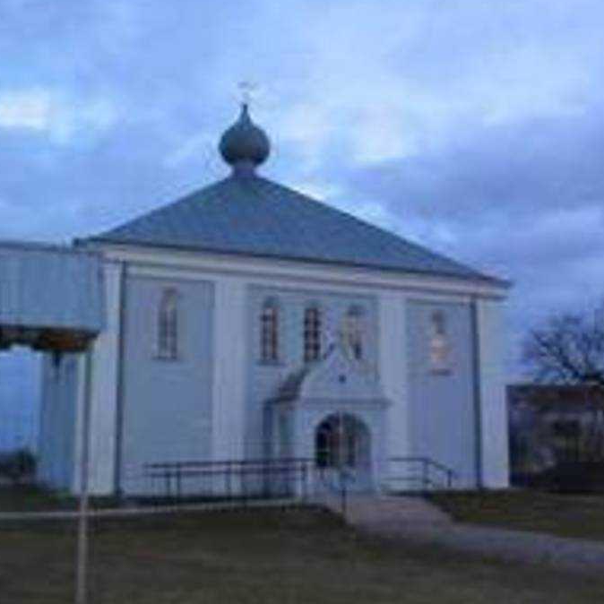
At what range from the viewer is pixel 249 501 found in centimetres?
3855

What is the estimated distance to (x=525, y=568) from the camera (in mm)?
22622

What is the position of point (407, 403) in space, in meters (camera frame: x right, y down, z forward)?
(3.10, 3.00, 45.35)

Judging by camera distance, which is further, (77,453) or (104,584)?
(77,453)

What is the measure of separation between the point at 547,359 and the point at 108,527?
3745 centimetres

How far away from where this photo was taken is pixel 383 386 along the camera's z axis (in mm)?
44994

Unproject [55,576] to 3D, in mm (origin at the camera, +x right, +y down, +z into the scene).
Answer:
(-3299, 3671, 20499)

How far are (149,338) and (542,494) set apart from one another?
40.4 ft

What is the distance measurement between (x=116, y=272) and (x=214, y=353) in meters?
3.63

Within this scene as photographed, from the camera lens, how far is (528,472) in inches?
2861

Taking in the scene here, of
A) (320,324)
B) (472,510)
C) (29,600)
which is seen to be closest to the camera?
(29,600)

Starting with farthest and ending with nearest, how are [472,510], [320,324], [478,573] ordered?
[320,324], [472,510], [478,573]

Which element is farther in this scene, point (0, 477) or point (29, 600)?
point (0, 477)

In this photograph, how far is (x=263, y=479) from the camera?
42.8 m

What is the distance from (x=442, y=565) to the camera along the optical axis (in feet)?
76.3

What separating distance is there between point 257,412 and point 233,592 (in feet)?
83.1

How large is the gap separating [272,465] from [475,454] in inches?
271

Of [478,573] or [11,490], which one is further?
[11,490]

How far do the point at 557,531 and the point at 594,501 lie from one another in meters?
10.3

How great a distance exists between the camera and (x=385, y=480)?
43949mm

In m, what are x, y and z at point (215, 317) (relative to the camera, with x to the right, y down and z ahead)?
(-2.42, 0.44, 43.03)

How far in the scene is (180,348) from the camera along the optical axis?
4254 cm

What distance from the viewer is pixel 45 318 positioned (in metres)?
17.2
